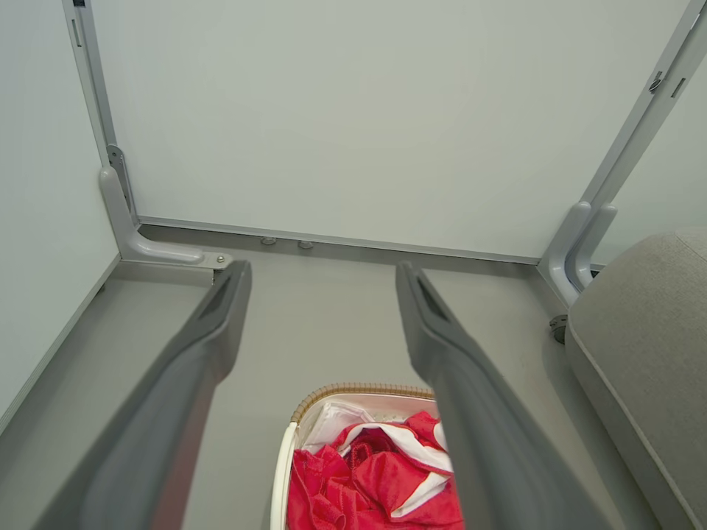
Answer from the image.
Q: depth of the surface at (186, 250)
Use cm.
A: From the lens, the surface at (186, 250) is about 66.6 cm away.
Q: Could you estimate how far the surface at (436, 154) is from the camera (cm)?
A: The surface at (436, 154) is at a depth of 70.6 cm.
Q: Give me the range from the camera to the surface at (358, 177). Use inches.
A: Looking through the camera, the surface at (358, 177) is about 28.4 in away.
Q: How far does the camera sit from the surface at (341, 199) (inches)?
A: Seen from the camera, the surface at (341, 199) lies at a depth of 29.4 in.
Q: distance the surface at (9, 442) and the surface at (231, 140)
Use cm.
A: The Euclidean distance from the surface at (9, 442) to the surface at (231, 140) measures 58.3 cm.
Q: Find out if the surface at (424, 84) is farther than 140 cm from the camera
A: no
